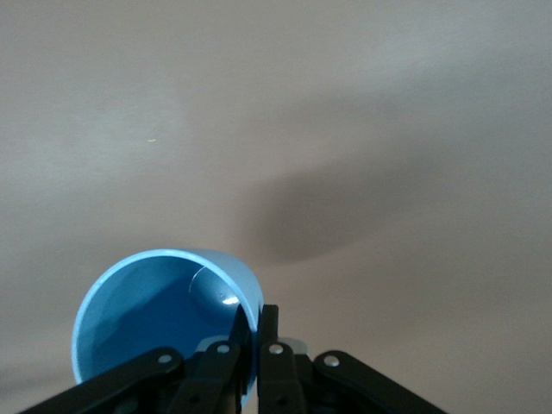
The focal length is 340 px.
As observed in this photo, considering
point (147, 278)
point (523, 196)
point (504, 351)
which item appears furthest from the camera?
point (504, 351)

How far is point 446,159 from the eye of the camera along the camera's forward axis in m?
0.330

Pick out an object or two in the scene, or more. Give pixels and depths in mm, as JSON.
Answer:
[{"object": "cup", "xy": [165, 315], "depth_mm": 197}]

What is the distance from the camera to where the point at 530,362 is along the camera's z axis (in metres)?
0.399

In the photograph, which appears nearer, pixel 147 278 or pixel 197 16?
pixel 147 278

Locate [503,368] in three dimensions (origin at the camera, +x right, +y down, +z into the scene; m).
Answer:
(0.270, 0.190, 0.399)

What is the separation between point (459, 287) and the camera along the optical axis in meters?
0.367

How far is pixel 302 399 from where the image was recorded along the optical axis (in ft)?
0.293

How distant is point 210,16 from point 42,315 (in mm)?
335

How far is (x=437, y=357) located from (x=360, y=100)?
0.306 meters

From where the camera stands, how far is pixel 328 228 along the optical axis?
339mm

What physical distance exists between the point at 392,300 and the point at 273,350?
281mm

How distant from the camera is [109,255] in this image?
0.330 meters

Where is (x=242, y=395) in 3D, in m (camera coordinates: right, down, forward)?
(-0.014, 0.071, 0.128)

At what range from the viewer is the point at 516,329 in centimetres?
38.6

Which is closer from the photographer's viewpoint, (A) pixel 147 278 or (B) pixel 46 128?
(A) pixel 147 278

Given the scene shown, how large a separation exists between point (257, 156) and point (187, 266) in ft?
0.438

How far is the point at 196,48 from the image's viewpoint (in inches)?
11.42
